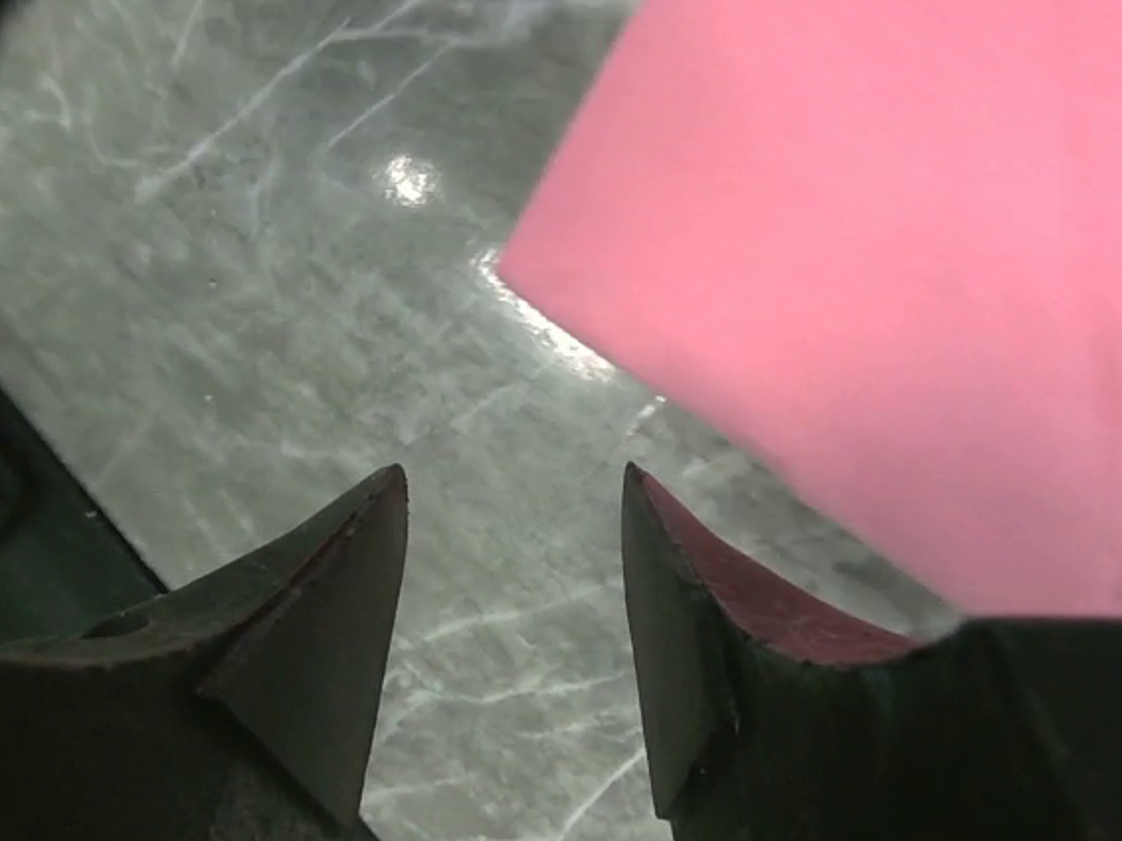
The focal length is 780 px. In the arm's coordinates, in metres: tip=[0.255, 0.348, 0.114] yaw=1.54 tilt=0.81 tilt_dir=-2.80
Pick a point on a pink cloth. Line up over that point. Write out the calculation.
Pink cloth: pixel (845, 202)
Going straight down, the gripper lands at: (642, 412)
Error right in the image ≈ 0.057 m
Error up in the image ≈ 0.060 m
Image right, in the arm's axes = (cos(yaw), sin(yaw)) = (cos(1.54), sin(1.54)) = (0.031, 1.000)
Image up, in the arm's axes = (-sin(yaw), cos(yaw)) = (-1.000, 0.031)
Move = error right · image right + error up · image up = 0.057 · (0.031, 1.000) + 0.060 · (-1.000, 0.031) = (-0.058, 0.059) m
Goal = tip + move = (0.255, 0.348) + (-0.058, 0.059) = (0.197, 0.407) m
Distance to move = √((-0.058)² + 0.059²) = 0.083 m
Lined up to begin with (within 0.02 m)? 0.083 ≥ 0.02, so no
